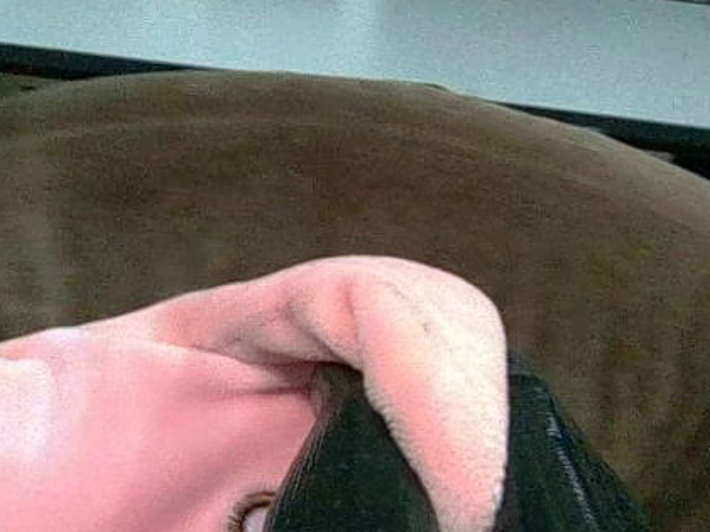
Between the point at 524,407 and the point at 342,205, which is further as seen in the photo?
the point at 342,205

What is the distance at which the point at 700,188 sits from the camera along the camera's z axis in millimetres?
452

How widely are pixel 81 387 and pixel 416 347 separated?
0.071m

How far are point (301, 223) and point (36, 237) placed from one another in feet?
0.537

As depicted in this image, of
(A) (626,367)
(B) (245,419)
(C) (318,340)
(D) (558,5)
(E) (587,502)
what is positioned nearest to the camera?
(E) (587,502)

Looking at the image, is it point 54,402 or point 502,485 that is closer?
point 502,485

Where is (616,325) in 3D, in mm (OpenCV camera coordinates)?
(161, 37, 416)

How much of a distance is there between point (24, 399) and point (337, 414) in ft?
0.240

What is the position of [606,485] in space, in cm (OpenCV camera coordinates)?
(2.3, 2.0, 6.1)

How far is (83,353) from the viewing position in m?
0.122

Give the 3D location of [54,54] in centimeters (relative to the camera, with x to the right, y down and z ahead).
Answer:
(-23.6, -16.6, 55.0)

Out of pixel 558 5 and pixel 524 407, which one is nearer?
pixel 524 407

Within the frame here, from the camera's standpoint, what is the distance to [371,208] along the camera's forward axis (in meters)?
0.440

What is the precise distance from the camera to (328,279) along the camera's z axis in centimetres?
8.4

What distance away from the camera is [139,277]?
1.421 ft

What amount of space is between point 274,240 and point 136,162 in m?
0.101

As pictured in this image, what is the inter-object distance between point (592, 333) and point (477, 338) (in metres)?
0.372

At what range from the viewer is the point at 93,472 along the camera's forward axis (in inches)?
4.12

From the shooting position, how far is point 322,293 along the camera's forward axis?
8.3 cm

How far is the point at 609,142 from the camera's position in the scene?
473mm

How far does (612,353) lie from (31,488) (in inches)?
14.72

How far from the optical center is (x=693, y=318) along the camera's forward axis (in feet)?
1.329

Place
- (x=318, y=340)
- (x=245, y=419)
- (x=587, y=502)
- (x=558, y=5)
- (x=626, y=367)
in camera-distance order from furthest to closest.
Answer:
1. (x=558, y=5)
2. (x=626, y=367)
3. (x=245, y=419)
4. (x=318, y=340)
5. (x=587, y=502)
